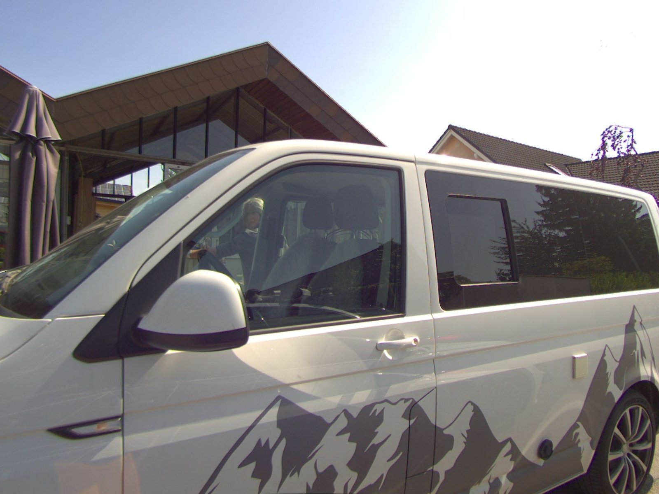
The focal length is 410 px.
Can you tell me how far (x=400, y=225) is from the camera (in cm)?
144

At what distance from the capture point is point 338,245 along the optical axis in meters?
2.02

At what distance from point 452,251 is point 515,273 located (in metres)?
0.45

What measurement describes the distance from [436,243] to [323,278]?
0.64m

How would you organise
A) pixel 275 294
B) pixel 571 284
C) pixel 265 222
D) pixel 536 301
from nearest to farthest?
1. pixel 536 301
2. pixel 571 284
3. pixel 275 294
4. pixel 265 222

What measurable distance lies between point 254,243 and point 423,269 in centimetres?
183

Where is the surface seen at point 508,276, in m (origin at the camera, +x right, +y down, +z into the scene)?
(0.86, 0.14, 1.97)

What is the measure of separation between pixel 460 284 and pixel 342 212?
61 cm

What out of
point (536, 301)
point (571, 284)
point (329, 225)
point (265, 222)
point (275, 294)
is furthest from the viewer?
point (265, 222)

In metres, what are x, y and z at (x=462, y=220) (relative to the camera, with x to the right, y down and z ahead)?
(0.58, -0.11, 1.78)

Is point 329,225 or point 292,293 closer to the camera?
point 329,225

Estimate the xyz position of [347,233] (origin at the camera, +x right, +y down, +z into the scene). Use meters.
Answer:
(0.08, -0.06, 1.78)

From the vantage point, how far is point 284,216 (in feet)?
4.88

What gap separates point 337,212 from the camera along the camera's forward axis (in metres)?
1.68

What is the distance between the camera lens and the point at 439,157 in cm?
200

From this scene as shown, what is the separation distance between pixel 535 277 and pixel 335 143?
132 centimetres

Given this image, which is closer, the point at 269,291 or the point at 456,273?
the point at 456,273

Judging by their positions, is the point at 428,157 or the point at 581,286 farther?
the point at 581,286

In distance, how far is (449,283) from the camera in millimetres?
1697

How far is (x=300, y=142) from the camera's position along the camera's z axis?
1542 mm

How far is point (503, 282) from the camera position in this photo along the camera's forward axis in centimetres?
193

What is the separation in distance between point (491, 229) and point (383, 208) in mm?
502

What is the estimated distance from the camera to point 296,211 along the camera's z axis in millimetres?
1447
